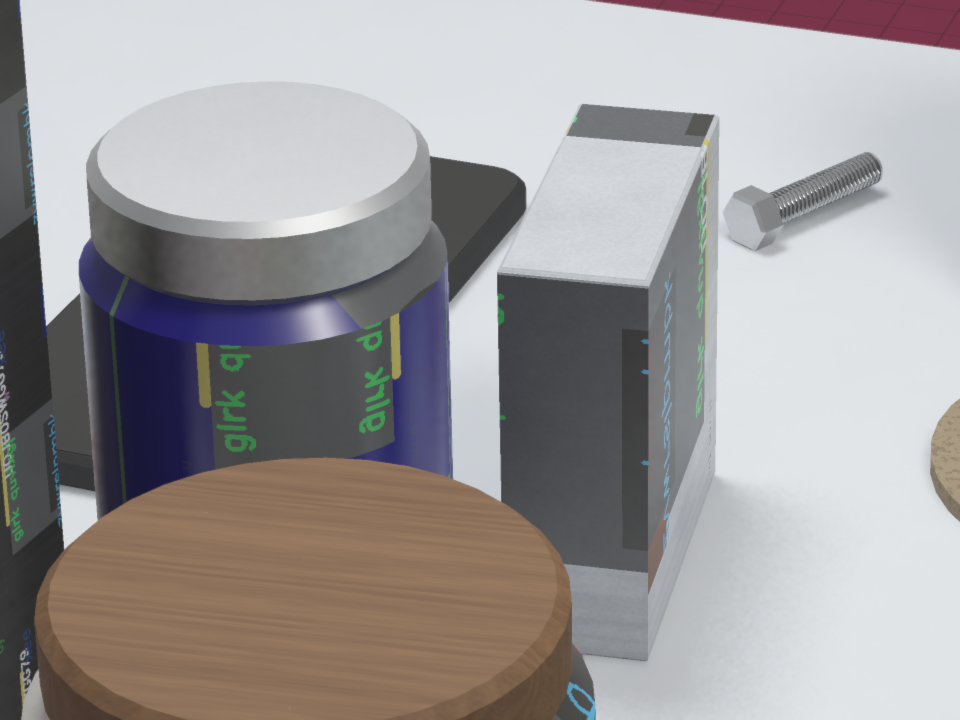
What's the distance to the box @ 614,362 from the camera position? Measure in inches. 29.0 inches.
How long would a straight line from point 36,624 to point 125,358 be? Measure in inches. 3.9 inches.
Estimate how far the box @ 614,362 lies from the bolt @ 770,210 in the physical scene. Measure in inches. 7.2 inches.
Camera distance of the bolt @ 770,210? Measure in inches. 35.9 inches.
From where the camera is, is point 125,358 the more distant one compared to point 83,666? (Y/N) Y.
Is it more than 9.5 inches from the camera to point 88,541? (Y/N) Y.
